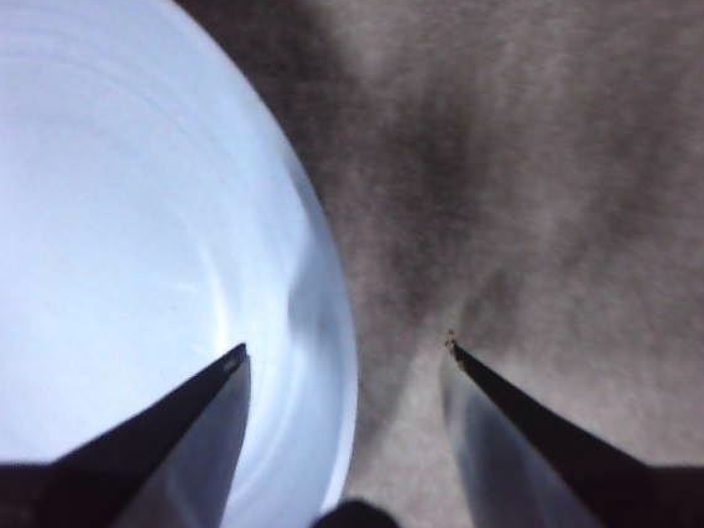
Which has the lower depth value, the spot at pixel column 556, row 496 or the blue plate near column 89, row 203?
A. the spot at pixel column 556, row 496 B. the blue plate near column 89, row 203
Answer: A
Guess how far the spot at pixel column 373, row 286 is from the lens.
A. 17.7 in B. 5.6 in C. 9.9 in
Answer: B
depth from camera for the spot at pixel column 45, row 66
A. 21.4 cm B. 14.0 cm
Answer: B
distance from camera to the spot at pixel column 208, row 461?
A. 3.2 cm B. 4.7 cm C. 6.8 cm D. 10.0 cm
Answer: D
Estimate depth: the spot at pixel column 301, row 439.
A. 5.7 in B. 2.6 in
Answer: A
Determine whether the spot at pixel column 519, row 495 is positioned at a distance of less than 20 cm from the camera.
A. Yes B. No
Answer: A
